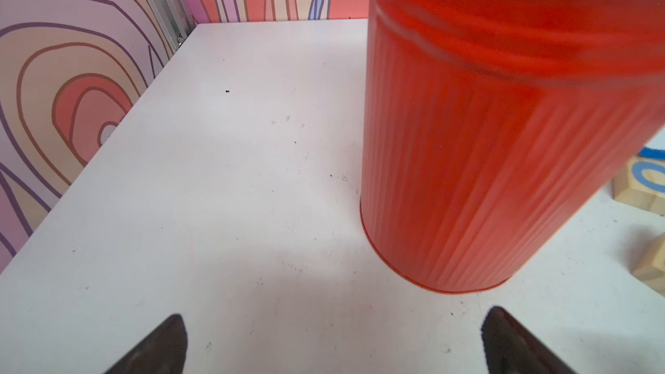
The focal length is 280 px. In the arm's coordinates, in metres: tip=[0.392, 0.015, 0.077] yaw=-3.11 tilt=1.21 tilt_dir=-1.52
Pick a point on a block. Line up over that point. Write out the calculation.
Block: at (650, 186)
Going straight down, the gripper lands at: (331, 371)
Offset right in the picture ~ 0.201 m
Offset up in the picture ~ 0.084 m
Picture right, in the arm's axes = (cos(yaw), sin(yaw)) = (cos(-3.11), sin(-3.11)) = (-1.000, -0.032)
Picture up, in the arm's axes = (-sin(yaw), cos(yaw)) = (0.032, -1.000)
Move = offset right * picture right + offset up * picture up = 0.201 * (-1.000, -0.032) + 0.084 * (0.032, -1.000) = (-0.198, -0.090) m
Target = tip + move = (0.392, 0.015) + (-0.198, -0.090) = (0.194, -0.075) m
Distance to move = sqrt((-0.198)**2 + (-0.090)**2) = 0.217 m
Lined up before the move (within 0.02 m)? 0.217 >= 0.02, so no
